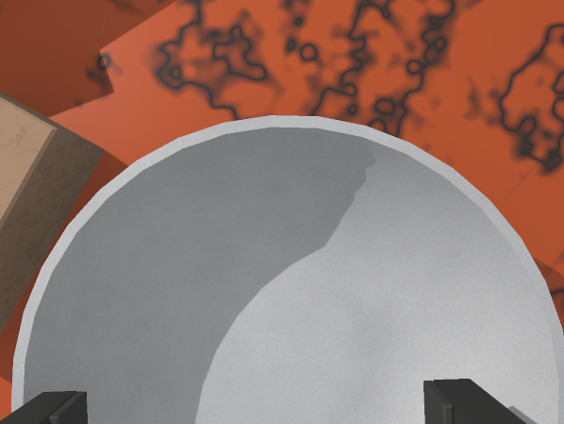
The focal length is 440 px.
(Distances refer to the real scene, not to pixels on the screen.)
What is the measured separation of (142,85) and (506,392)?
0.478ft

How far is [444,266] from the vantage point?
0.130 metres

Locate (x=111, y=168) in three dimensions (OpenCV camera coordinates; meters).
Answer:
(-0.058, -0.015, 0.149)

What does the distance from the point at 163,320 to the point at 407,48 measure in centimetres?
12.1

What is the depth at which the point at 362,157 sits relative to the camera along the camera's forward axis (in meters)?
0.119

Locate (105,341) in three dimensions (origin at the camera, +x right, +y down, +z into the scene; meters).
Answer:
(-0.053, 0.038, 0.130)

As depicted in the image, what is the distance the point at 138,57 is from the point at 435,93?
0.102m

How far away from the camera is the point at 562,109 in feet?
0.490

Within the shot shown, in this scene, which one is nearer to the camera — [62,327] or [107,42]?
[62,327]

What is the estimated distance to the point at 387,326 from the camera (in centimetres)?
14.3

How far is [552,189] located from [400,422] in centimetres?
9.1

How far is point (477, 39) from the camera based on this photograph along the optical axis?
150 millimetres

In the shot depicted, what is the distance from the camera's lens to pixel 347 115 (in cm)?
14.9

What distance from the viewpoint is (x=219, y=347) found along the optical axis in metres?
0.142

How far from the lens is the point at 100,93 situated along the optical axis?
150 millimetres

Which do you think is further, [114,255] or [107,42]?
[107,42]
